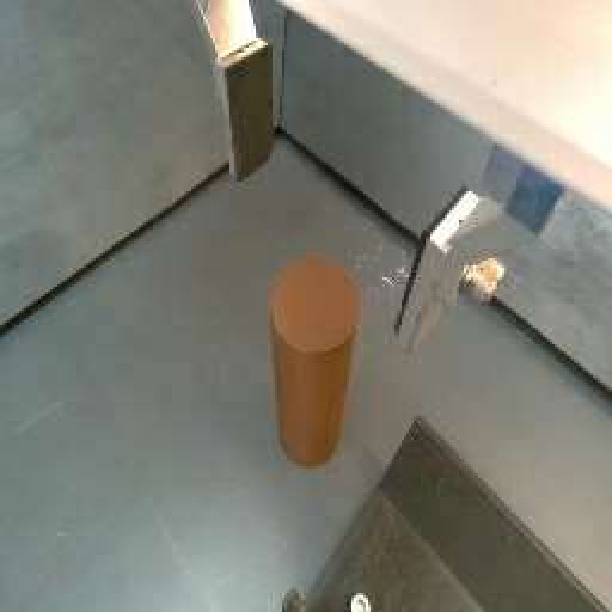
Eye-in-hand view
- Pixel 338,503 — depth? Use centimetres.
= 22.4
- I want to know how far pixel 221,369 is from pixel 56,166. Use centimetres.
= 17.8
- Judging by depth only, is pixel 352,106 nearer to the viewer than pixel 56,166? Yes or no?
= no
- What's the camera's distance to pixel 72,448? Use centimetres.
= 23.9
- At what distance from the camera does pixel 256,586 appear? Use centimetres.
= 20.3
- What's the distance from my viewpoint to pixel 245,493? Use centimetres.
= 22.6
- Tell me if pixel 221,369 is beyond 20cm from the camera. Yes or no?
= yes
